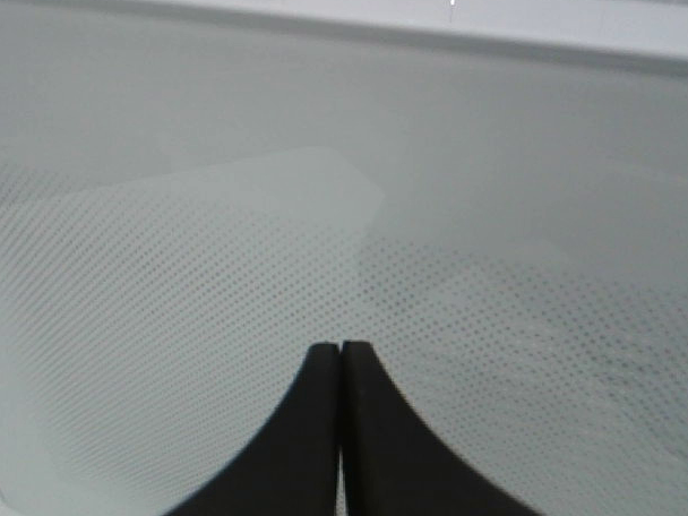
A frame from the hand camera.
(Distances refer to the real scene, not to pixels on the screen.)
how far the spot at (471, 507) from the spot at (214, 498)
Around 1.2 inches

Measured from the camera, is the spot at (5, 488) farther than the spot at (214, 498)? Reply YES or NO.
YES

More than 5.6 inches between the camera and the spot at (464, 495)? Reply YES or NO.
NO

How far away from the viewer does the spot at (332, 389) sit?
Around 3.7 inches

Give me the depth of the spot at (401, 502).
Around 2.5 inches

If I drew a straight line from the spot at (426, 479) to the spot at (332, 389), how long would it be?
Around 1.1 inches

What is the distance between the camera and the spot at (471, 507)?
Around 2.5 inches

